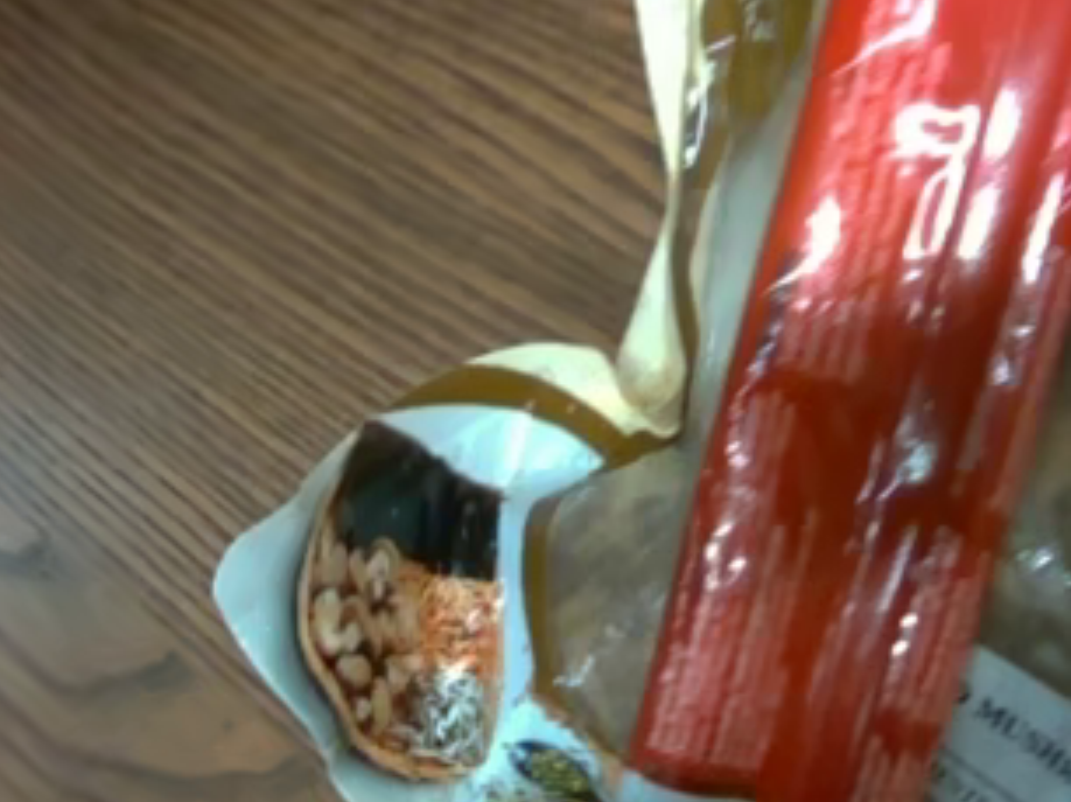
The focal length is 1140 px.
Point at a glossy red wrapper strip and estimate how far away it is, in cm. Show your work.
Position in the image: (995, 8)
Opposite edges: (759, 296), (1047, 384)
Size in pixels = √((1047 − 759)² + (384 − 296)²) = 301 px
True size ≈ 2.7 cm
Distance from the camera = focal length × true size ÷ size in pixels = 1140 × 2.7 ÷ 301 = 10.2 cm
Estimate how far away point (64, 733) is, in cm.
20.8
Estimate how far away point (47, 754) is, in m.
0.210
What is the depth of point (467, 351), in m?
0.171
